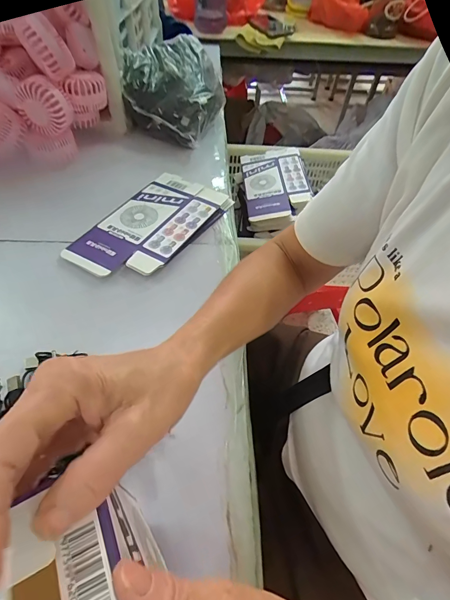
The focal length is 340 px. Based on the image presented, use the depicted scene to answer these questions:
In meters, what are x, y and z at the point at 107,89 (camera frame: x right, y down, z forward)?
(-0.185, -0.332, 0.549)

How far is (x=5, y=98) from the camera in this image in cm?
48.6

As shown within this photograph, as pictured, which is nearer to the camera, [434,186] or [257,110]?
[434,186]

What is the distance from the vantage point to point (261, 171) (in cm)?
71.3

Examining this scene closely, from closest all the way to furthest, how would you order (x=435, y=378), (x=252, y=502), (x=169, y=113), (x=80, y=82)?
(x=435, y=378), (x=252, y=502), (x=80, y=82), (x=169, y=113)

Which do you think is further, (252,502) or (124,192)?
(124,192)

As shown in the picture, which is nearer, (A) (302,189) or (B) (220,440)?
(B) (220,440)

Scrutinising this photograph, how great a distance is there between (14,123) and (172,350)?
0.475 m

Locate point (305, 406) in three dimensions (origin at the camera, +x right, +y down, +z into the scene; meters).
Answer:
(0.085, 0.113, 0.363)

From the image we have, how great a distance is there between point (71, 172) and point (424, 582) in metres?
0.637

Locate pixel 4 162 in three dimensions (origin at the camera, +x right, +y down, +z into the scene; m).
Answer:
(-0.323, -0.201, 0.506)

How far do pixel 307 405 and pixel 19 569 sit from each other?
0.935 ft

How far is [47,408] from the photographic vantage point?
141mm

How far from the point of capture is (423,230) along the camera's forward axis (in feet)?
0.702

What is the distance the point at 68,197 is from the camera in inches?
21.61

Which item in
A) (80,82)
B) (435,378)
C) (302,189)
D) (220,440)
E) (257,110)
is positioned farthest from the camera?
(257,110)

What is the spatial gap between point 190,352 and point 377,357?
0.425 ft

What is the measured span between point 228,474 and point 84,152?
524 mm

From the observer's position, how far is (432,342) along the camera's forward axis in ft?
0.658

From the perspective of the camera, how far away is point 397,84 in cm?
204.2

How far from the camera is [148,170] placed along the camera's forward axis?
0.583 metres

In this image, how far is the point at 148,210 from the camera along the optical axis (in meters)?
0.488

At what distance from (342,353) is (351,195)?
0.425ft
